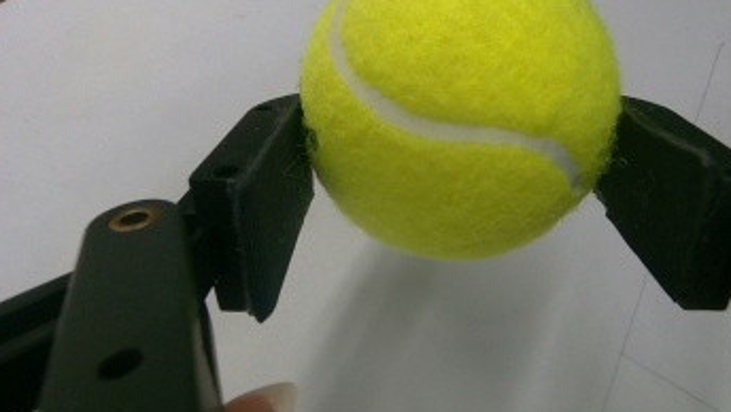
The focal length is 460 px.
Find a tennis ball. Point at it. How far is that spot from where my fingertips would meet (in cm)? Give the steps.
Where the fingertips would meet: at (444, 147), depth ≈ 10.8 cm
Tennis ball: at (460, 77), depth ≈ 6.5 cm
Ahead = object depth − fingertip depth = 6.5 − 10.8 = -4.3 cm
Right of the fingertips ≈ 0.0 cm
Down from the fingertips ≈ -0.8 cm
Straight-line distance = √(ahead² + right² + down²) = √((-4.3)² + 0.0² + (-0.8)²) = 4.4 cm
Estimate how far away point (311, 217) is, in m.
0.17
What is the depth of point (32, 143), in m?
0.17
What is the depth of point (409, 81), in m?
0.07
